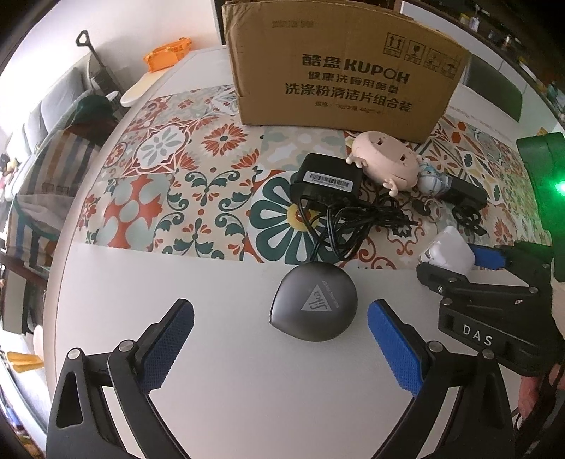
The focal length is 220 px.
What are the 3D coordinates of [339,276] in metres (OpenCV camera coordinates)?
(0.039, 0.024, 0.136)

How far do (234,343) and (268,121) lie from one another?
0.22 meters

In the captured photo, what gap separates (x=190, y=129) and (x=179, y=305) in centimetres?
23.6

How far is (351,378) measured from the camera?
13.1cm

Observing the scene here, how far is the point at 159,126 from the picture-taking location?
25.0 centimetres

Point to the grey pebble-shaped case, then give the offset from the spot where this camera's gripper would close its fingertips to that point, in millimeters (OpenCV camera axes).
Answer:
[313,306], offset (21, 6, -3)

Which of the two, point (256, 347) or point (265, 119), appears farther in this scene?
point (265, 119)

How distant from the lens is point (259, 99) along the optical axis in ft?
0.62

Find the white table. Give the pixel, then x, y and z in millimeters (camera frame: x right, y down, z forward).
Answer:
(219, 353), at (-45, 85, 142)

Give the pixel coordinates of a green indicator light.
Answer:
[560, 189]

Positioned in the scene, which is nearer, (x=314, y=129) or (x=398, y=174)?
(x=398, y=174)

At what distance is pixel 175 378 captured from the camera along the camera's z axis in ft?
0.43

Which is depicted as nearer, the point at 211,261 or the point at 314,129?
the point at 211,261

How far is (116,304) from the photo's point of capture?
0.15 m

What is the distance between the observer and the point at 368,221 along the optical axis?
15.3 centimetres

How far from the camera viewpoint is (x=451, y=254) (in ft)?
0.44

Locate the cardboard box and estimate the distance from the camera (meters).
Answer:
(339, 67), 0.145 meters

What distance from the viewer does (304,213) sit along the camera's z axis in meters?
0.17

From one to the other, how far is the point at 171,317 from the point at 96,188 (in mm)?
262

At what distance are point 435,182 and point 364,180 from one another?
0.240 ft

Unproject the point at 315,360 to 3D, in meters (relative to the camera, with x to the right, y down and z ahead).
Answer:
(0.026, 0.087, 0.138)
